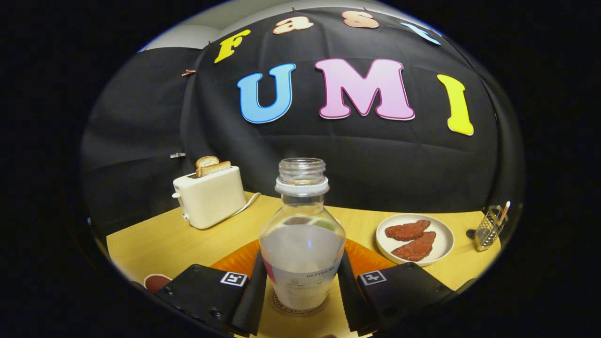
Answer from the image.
the bottle at (302, 244) depth from viewpoint = 8 cm.
Euclidean distance the spot at pixel (208, 143) to the spot at pixel (291, 230) = 90 cm.
camera range to the spot at pixel (406, 196) = 46 cm.
